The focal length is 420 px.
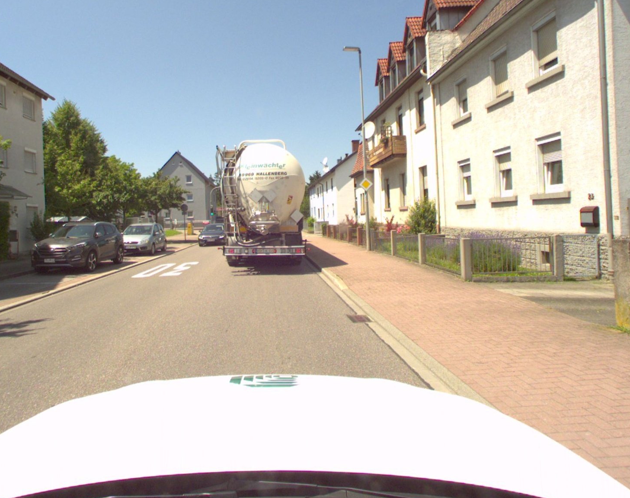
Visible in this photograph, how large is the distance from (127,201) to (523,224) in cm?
2037

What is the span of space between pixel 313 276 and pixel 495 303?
5.00 metres

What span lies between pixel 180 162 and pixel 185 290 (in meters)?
60.9

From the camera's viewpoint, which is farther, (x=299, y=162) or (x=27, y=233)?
(x=27, y=233)

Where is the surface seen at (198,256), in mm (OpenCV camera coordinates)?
(-5425, 360, 18728)

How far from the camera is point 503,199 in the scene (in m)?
13.3

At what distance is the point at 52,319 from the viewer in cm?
668

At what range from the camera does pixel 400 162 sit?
881 inches

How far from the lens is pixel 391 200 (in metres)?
24.4

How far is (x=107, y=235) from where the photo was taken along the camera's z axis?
14.6 meters

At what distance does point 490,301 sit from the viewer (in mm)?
7483

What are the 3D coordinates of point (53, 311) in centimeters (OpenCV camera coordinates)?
(-501, 119, 749)

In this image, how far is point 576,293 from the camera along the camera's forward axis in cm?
839

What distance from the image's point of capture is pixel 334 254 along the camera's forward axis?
16.4 meters

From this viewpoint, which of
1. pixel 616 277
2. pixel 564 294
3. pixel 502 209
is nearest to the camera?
pixel 616 277

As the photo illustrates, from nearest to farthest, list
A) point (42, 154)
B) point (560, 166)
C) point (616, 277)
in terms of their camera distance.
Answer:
point (616, 277), point (560, 166), point (42, 154)

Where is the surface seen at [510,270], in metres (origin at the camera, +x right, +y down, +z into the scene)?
(4.37, 0.44, 10.44)

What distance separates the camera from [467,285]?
9084 millimetres

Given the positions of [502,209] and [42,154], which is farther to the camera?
[42,154]

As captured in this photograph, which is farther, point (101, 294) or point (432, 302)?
point (101, 294)

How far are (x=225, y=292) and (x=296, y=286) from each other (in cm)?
167

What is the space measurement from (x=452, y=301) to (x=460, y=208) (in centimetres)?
946

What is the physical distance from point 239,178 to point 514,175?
25.8 feet
